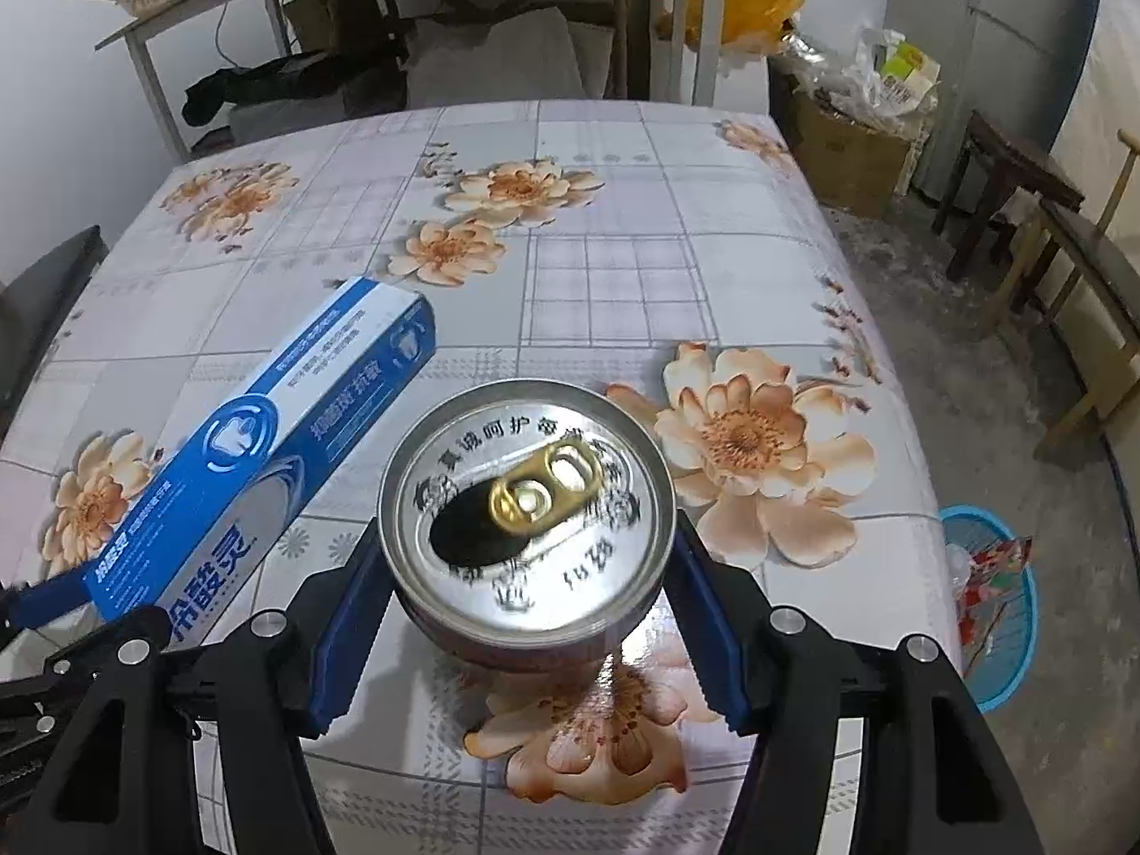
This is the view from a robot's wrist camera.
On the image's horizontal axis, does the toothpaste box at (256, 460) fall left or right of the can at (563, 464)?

left

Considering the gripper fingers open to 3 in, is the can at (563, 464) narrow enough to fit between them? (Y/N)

Y

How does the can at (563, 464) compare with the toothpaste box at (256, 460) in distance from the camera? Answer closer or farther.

closer

